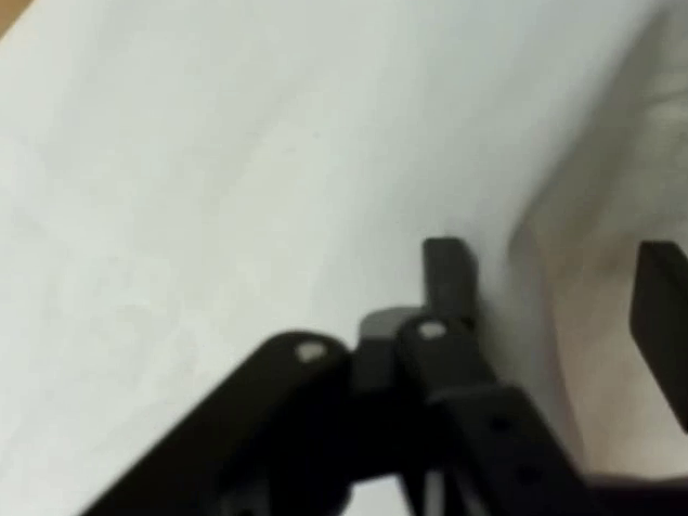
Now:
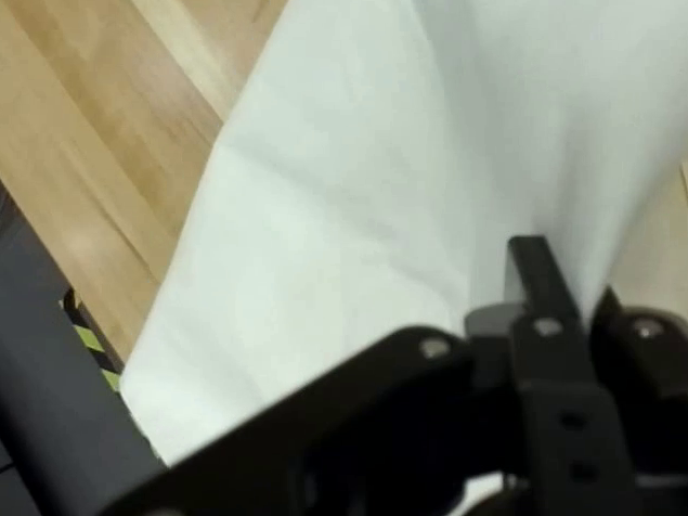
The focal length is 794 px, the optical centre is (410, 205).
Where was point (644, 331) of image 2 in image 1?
on the gripper
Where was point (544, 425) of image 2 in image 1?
on the gripper
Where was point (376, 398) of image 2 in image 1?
on the gripper
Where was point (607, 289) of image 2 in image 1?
on the gripper
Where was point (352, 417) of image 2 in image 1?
on the gripper
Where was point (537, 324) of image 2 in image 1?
on the gripper
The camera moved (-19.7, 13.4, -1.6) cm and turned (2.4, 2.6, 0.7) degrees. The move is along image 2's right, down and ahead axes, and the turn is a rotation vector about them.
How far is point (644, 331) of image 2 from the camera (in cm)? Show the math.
Match in image 1: it moves with the camera, so can't triangulate
Estimated depth ≈ 12.6 cm
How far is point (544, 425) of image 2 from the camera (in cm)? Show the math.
Match in image 1: it moves with the camera, so can't triangulate
Estimated depth ≈ 9.5 cm
